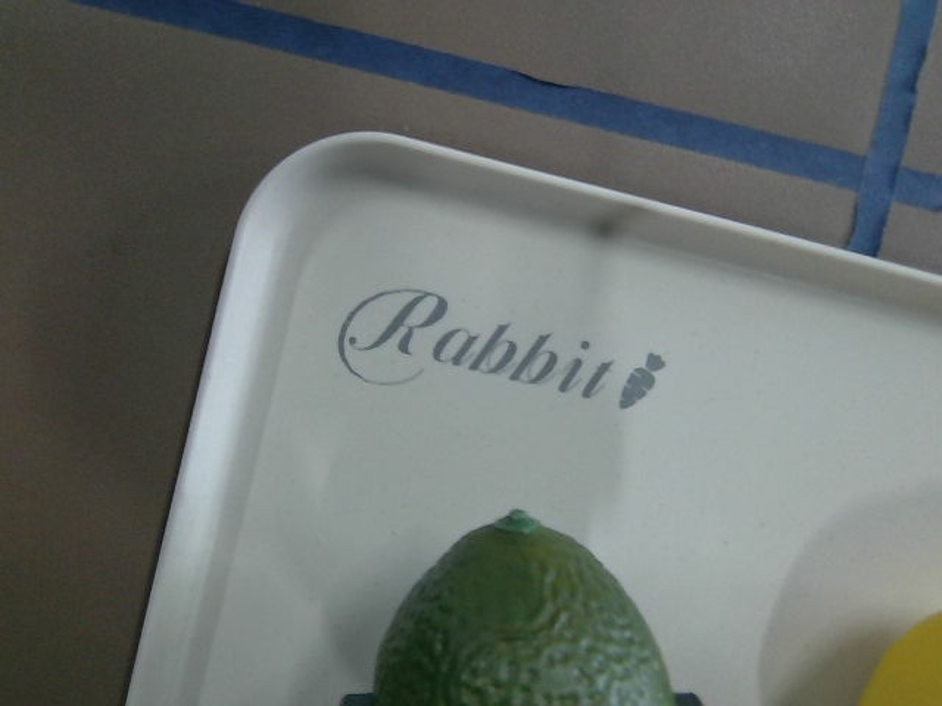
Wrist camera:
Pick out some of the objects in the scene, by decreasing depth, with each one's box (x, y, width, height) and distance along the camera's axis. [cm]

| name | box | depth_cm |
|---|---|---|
| white tray | [128, 134, 814, 572] | 18.6 |
| yellow lemon | [860, 612, 82, 94] | 18.5 |

